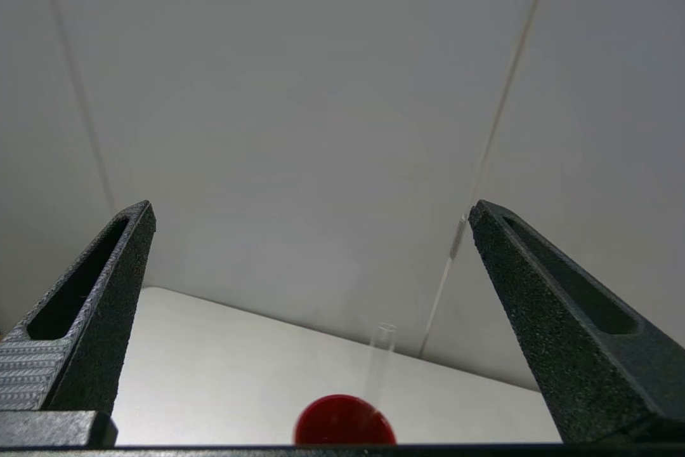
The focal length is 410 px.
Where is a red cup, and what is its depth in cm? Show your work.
Pixel: (339, 421)
Endpoints: (298, 419), (385, 419)
Apparent size = 385 − 298 = 87 px
Physical size ≈ 7.4 cm
Depth = focal length × physical size ÷ apparent size = 410 × 7.4 ÷ 87 = 34.9 cm
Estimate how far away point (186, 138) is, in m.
0.440
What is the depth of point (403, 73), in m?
0.337
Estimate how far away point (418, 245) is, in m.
0.416
